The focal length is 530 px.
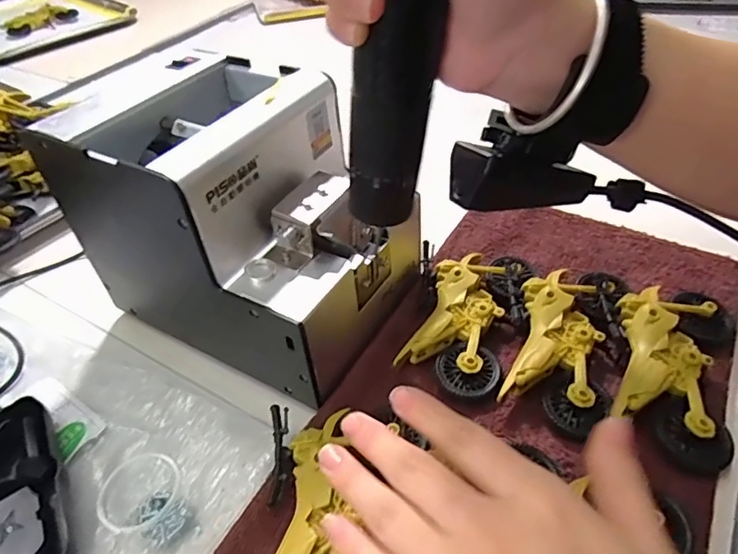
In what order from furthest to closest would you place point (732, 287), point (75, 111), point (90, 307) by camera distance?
point (90, 307)
point (732, 287)
point (75, 111)

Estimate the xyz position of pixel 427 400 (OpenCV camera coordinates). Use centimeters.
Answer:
(2.5, 5.3, 22.5)

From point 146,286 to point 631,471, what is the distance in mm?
284

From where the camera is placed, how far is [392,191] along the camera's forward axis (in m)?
0.24

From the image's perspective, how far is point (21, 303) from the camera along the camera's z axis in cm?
39.3

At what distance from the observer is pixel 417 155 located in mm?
238

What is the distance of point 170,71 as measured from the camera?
0.33 meters

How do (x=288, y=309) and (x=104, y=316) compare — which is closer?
(x=288, y=309)

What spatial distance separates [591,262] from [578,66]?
201 millimetres

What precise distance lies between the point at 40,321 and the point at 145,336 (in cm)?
8.3

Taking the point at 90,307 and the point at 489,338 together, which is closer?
the point at 489,338

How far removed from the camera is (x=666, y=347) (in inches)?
11.57

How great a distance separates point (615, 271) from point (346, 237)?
201mm

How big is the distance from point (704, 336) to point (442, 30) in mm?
238

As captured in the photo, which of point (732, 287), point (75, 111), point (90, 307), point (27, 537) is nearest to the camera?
point (27, 537)

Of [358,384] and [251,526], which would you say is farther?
[358,384]

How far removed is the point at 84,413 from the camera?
0.31 m

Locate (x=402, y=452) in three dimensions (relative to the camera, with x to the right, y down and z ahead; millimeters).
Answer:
(13, 69, 207)

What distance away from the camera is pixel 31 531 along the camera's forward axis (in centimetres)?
25.0

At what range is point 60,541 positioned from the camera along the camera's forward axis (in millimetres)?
248

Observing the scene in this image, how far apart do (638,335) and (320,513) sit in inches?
7.88

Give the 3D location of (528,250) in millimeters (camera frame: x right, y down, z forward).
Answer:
(120, -20, 396)

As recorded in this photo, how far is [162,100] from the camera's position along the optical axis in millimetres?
315
